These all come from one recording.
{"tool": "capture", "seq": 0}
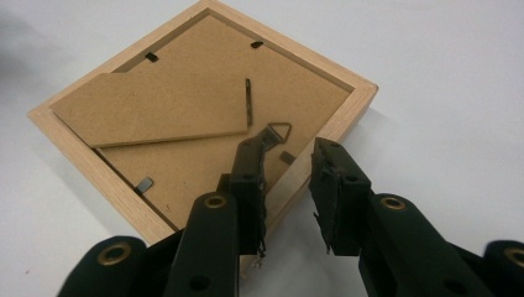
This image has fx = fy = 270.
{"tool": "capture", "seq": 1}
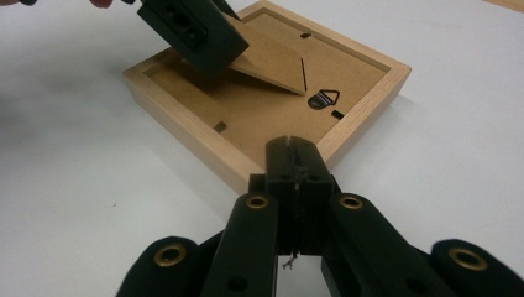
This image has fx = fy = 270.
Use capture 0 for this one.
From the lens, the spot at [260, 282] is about 0.12 m away.
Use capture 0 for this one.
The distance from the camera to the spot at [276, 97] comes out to 0.13 m.
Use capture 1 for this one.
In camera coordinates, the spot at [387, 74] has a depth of 0.15 m.
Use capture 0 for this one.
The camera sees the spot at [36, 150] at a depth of 0.15 m.
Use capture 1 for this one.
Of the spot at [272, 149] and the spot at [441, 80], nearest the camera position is the spot at [272, 149].
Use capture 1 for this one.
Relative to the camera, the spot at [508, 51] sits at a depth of 0.22 m.
